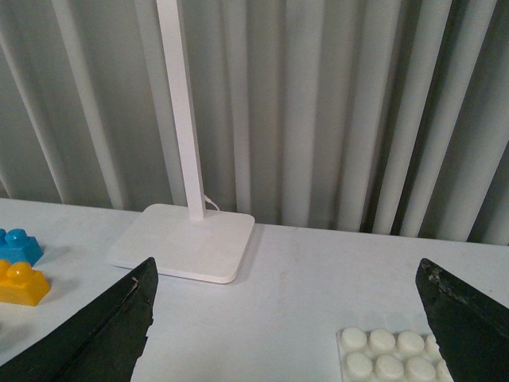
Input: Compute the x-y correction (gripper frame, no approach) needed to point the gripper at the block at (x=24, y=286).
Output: left by 303 mm, then down by 231 mm
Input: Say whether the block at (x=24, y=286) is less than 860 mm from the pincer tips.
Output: yes
